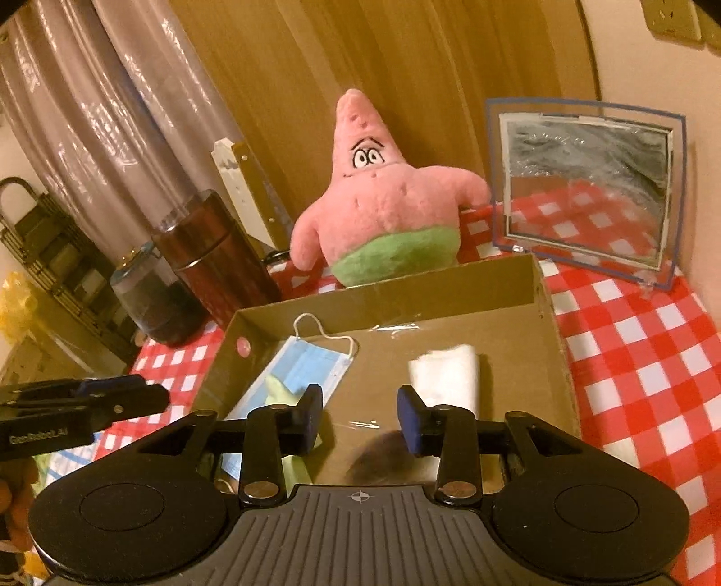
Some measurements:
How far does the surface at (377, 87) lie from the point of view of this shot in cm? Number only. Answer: 35.7
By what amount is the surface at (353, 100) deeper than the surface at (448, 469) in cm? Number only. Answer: 28.3
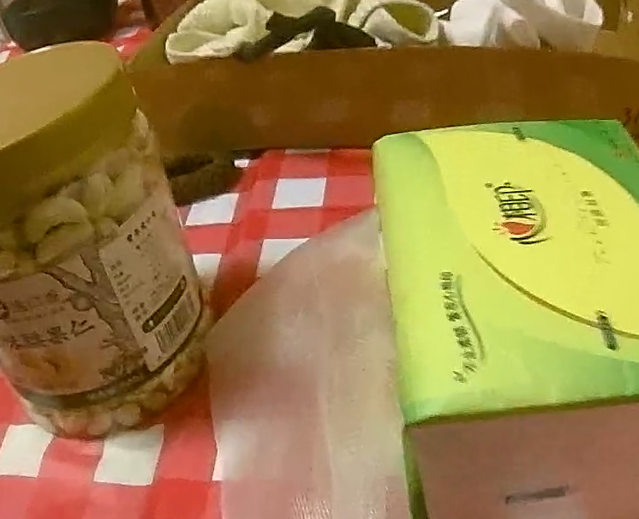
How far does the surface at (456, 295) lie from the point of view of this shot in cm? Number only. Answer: 16.2
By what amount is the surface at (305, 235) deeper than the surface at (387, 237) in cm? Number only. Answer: 12.9
